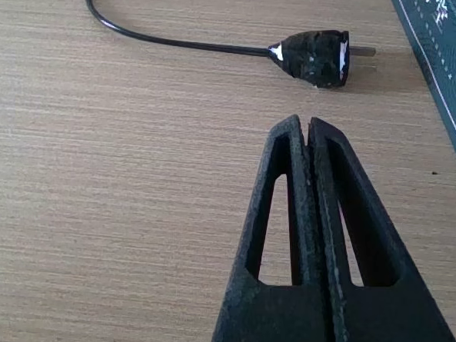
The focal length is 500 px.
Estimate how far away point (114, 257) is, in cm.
22.1
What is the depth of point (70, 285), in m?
0.21
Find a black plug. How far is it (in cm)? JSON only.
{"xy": [311, 54], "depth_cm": 25.8}
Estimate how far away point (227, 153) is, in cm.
24.9
